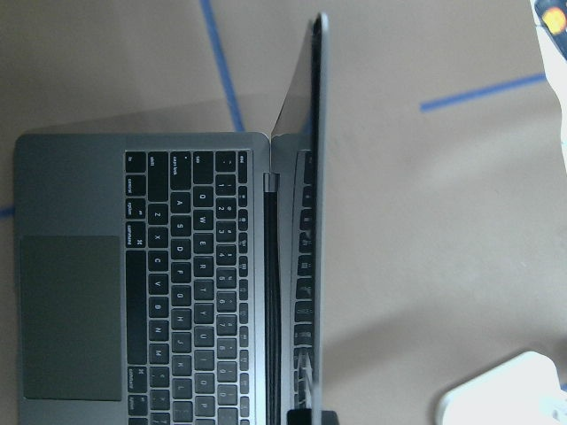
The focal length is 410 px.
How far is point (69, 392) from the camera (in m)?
0.348
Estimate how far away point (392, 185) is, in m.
0.454
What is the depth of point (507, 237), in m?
0.504
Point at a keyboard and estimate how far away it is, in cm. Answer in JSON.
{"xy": [188, 212], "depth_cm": 36.4}
